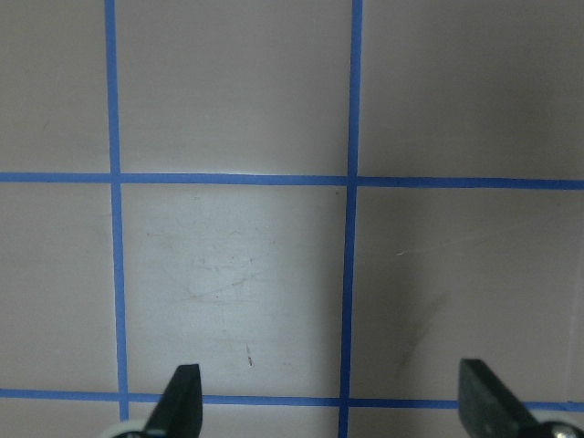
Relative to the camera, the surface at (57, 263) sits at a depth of 44.3 centimetres.
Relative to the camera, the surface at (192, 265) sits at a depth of 44.1 centimetres.
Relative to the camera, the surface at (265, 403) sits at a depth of 46.0 centimetres.
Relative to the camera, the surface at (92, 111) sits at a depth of 42.1 centimetres.
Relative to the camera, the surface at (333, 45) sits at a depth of 41.0 centimetres.
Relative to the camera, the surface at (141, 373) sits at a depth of 45.8 centimetres.
